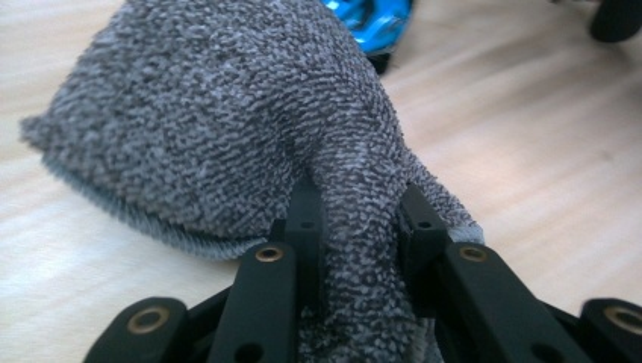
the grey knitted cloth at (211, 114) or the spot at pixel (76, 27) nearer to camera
The grey knitted cloth at (211, 114) is in front.
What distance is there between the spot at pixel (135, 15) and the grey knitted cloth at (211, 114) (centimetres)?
Looks like 2.9 centimetres.
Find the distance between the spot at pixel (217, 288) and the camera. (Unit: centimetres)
10.3 centimetres.
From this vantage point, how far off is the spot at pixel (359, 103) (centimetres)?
Maybe 9.1 centimetres.
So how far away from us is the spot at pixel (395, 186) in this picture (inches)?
Estimated at 3.5 inches.
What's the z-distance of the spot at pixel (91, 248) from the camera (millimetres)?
It's roughly 105 millimetres from the lens.
